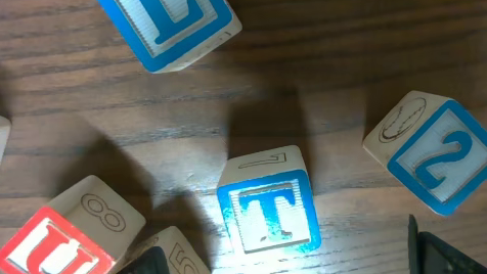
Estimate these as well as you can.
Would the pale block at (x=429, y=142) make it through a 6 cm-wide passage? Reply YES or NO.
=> YES
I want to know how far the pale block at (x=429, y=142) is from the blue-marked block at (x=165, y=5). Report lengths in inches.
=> 3.5 in
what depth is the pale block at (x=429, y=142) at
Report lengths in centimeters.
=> 10.5 cm
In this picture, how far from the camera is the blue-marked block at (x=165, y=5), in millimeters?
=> 93 mm
